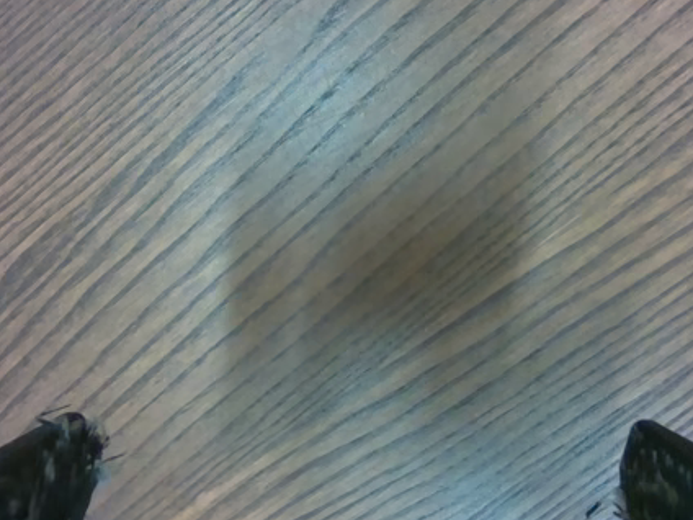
**Question:** Let me know the depth of pixel <397, 270>. Answer in inches. Number only.
**Answer:** 7.9

**Question:** Pixel <324, 427>: less than 20 inches from camera?
**Answer:** yes

**Question:** Work out how far pixel <242, 429> is from the camera's viewpoint. Answer in inches. Number only.
**Answer:** 8.4

**Question:** How far off is pixel <417, 399> from whoever took this picture (inches)? Number only.
**Answer:** 8.2

**Question:** Can you tell how far pixel <684, 403> is from the camera (inches)? Number only.
**Answer:** 7.9

**Question:** Give the depth of pixel <363, 463> relative to the camera. Answer in inches. Number only.
**Answer:** 8.4

